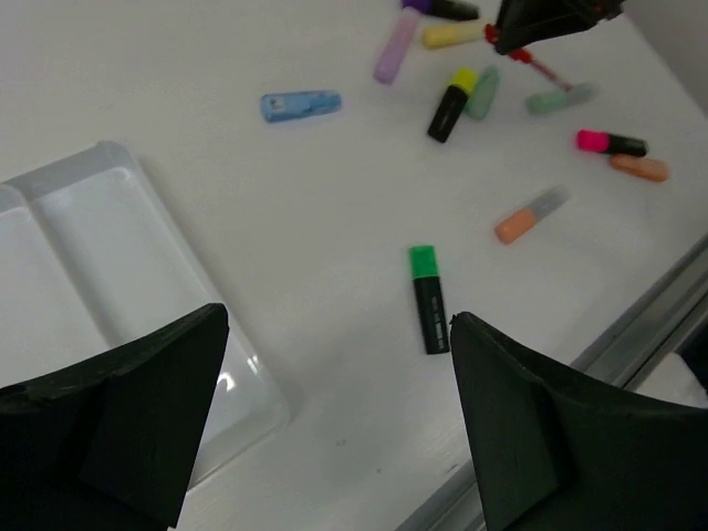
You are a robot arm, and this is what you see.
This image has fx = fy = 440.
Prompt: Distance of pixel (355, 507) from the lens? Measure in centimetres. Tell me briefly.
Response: Approximately 35.2 cm.

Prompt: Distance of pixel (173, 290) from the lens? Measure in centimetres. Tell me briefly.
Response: Approximately 35.9 cm.

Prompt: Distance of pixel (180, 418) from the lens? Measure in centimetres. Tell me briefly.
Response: Approximately 11.3 cm.

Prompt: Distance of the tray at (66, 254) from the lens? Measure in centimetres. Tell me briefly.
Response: Approximately 34.3 cm.

